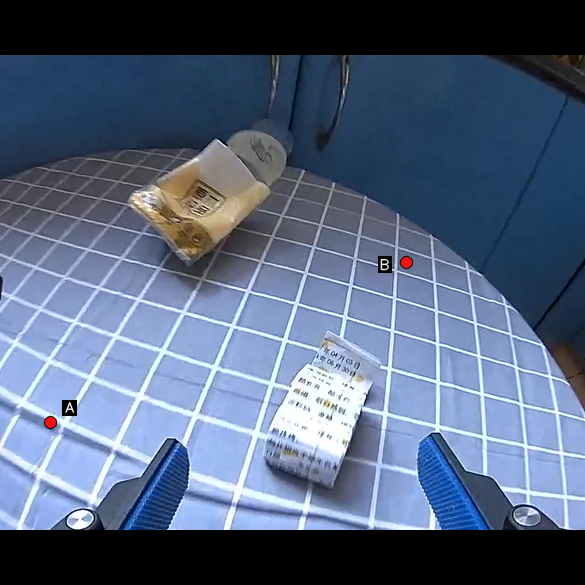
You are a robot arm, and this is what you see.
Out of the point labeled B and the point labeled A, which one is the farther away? point labeled B
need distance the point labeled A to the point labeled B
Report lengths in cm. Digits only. 22.6
